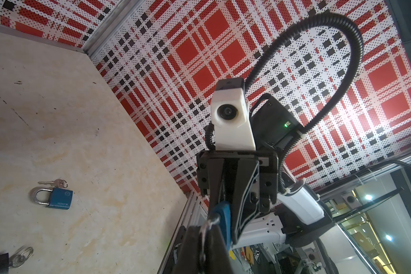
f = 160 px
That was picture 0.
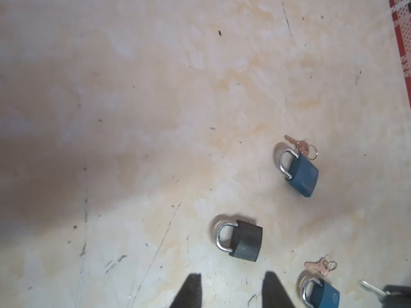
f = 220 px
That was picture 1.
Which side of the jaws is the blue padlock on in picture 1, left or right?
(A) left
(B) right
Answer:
B
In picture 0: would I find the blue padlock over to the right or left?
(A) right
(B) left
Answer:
B
